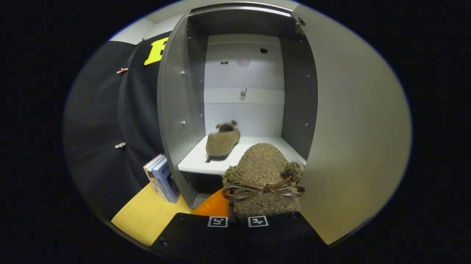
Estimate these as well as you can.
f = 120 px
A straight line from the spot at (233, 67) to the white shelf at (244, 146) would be 38.5 centimetres long.
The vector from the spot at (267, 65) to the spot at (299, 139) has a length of 38.1 centimetres.
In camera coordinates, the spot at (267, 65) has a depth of 42.8 centimetres.
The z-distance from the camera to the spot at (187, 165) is 28.5 centimetres.
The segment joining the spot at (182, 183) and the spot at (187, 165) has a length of 8.5 centimetres.
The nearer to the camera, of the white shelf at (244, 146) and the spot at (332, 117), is the spot at (332, 117).
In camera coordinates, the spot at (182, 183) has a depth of 30.6 centimetres.
